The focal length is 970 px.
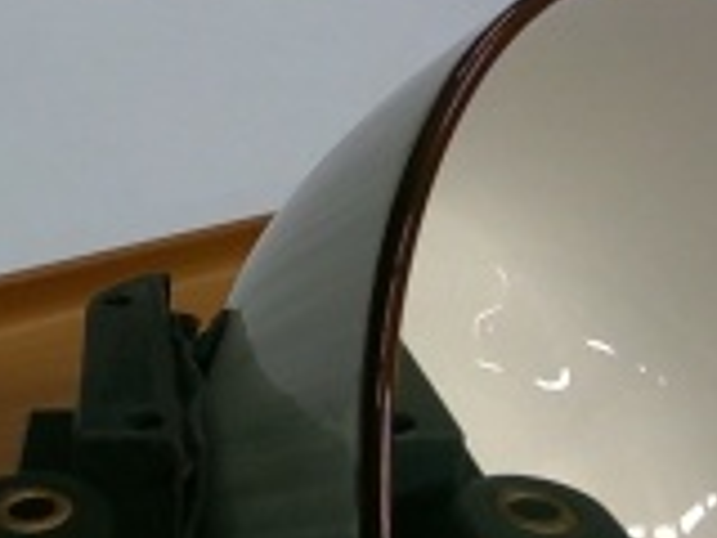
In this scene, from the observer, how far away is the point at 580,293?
0.620 ft

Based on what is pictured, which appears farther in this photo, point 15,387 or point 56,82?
point 56,82

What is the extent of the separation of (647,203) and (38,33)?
189 mm

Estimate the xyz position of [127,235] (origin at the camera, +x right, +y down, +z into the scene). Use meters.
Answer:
(-0.062, -0.009, 0.258)

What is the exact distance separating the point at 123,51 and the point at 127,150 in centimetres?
4.4

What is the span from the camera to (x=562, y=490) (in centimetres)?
8.0

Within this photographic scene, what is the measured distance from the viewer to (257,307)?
9.8 centimetres

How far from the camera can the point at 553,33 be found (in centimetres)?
14.5

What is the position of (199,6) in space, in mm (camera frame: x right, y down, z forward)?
(-56, -91, 338)

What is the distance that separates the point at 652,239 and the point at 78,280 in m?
0.124

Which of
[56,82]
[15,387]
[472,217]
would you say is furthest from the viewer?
[56,82]

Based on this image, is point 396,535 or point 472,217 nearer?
point 396,535

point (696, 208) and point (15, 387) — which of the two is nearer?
point (696, 208)

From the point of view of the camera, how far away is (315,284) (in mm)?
91

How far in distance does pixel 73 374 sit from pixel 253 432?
0.141 meters

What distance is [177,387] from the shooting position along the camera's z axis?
90mm

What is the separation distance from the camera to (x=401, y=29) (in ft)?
1.291

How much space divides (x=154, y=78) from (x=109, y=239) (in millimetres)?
72

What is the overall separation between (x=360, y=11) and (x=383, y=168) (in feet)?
1.010

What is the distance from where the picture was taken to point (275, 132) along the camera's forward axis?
31.6 centimetres

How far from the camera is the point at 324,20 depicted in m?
0.371

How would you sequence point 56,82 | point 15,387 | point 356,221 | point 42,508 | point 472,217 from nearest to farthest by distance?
point 42,508 < point 356,221 < point 472,217 < point 15,387 < point 56,82

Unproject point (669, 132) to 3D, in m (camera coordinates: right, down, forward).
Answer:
(0.049, -0.022, 0.174)
